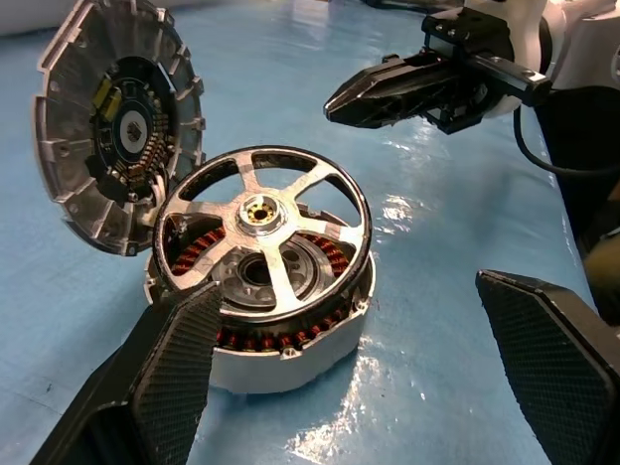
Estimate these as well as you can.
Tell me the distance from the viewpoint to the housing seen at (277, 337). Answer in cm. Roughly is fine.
It's 13 cm away.
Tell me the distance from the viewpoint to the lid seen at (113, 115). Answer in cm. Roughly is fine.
It's 13 cm away.
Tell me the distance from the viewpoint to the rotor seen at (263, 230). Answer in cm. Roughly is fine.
It's 15 cm away.
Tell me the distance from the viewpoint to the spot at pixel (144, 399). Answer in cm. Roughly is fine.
It's 6 cm away.
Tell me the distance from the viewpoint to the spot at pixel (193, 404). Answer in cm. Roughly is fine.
It's 8 cm away.
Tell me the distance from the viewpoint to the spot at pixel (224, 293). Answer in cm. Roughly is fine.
It's 14 cm away.
